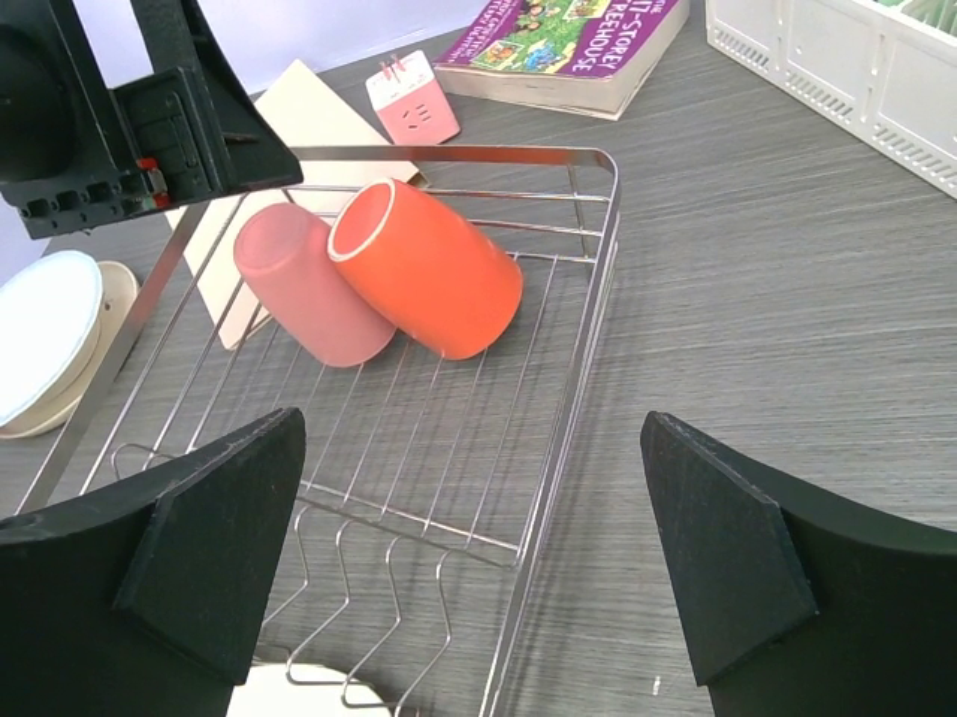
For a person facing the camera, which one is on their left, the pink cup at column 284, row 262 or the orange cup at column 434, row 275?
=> the orange cup
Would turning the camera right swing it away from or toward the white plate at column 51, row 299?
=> away from
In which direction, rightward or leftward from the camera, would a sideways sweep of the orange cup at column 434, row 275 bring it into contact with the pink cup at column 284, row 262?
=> leftward
